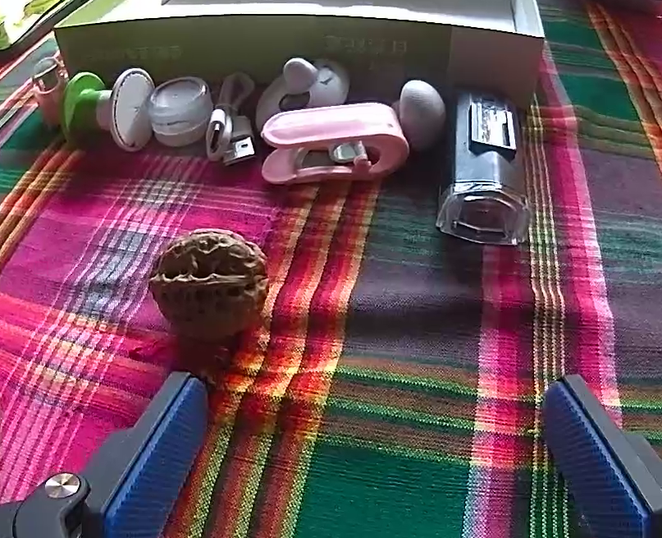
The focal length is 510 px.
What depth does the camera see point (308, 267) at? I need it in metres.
0.150 m
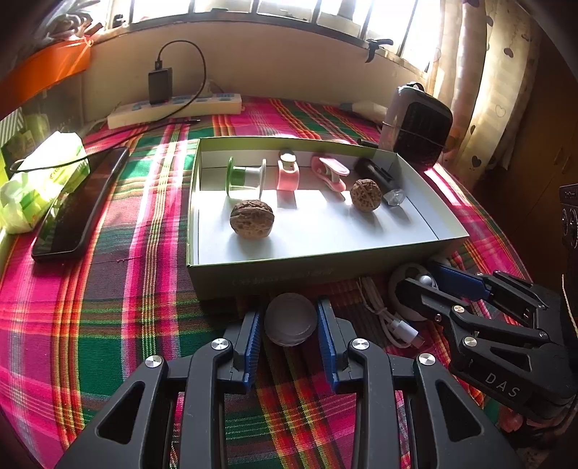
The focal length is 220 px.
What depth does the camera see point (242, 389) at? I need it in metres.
0.065 m
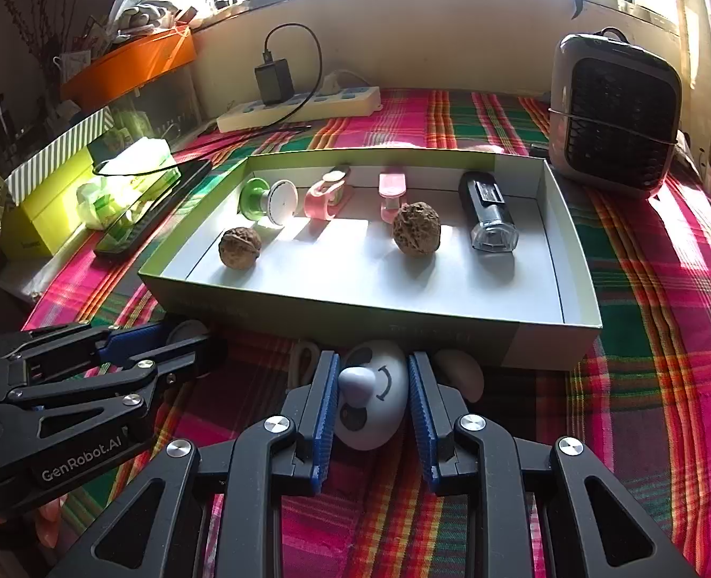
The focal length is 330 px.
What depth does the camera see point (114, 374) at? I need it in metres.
0.097 m
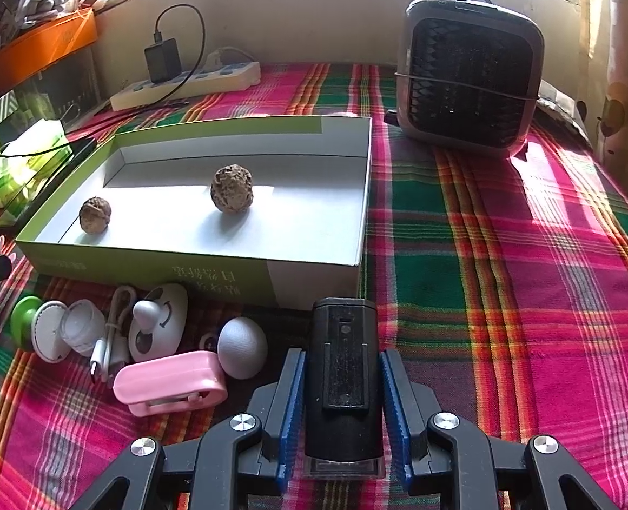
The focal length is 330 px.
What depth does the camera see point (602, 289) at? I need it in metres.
0.150 m
